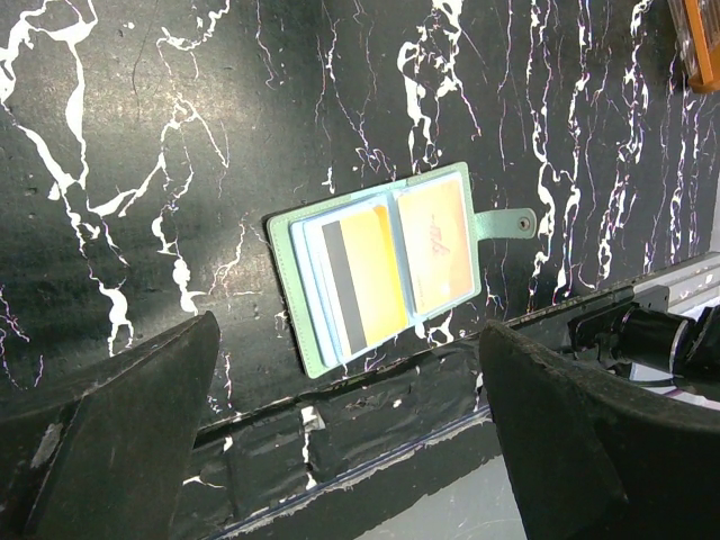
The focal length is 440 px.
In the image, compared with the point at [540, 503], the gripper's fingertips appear higher.
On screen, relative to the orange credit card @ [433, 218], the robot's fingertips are lower.
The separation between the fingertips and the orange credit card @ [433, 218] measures 175 mm.
